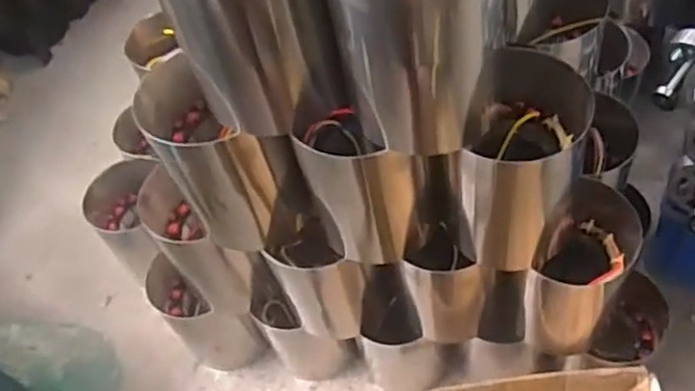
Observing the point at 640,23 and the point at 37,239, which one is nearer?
the point at 640,23

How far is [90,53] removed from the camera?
1295 mm

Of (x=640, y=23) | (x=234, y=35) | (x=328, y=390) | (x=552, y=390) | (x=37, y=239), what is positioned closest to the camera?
(x=234, y=35)

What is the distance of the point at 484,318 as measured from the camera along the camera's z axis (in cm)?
73.7

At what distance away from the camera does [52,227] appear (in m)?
1.119

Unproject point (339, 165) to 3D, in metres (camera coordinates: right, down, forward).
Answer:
(-0.006, -0.024, 0.543)

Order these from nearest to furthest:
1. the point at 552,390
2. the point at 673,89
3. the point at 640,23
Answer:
the point at 552,390 < the point at 673,89 < the point at 640,23

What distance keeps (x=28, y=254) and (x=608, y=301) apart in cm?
85.4

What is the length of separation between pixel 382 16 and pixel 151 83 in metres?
0.248

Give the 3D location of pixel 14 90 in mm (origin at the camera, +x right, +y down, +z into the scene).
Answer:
(-599, -193, 1302)

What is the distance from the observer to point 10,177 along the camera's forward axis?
1179 millimetres

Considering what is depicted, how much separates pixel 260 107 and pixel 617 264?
0.376 m

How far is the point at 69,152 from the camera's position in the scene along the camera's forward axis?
1185 millimetres

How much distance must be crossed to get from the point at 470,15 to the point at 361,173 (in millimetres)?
178

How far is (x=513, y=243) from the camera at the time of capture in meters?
0.614

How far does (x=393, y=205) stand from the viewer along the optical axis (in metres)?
0.602

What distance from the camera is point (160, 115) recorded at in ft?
2.002

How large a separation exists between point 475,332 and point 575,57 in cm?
32.8

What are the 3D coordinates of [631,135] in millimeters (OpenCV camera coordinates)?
(299, -63, 683)

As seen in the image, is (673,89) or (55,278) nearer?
(673,89)

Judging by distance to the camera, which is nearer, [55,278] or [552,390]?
[552,390]

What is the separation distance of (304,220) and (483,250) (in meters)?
0.193

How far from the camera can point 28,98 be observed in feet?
4.160
